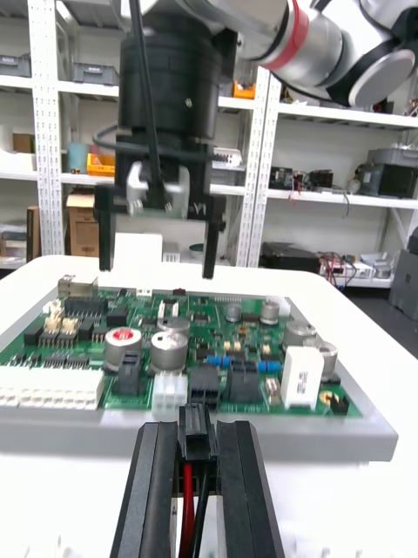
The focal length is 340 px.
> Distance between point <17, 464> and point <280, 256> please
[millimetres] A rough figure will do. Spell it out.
Two thousand five hundred fifty-five millimetres
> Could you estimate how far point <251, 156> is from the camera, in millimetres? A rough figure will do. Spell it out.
Two thousand two hundred sixty millimetres
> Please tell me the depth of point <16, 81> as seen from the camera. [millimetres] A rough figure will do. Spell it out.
Two thousand two hundred seven millimetres
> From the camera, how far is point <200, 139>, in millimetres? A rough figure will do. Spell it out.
Two hundred ninety-five millimetres
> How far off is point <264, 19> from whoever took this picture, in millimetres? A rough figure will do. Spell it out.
Two hundred ninety-two millimetres
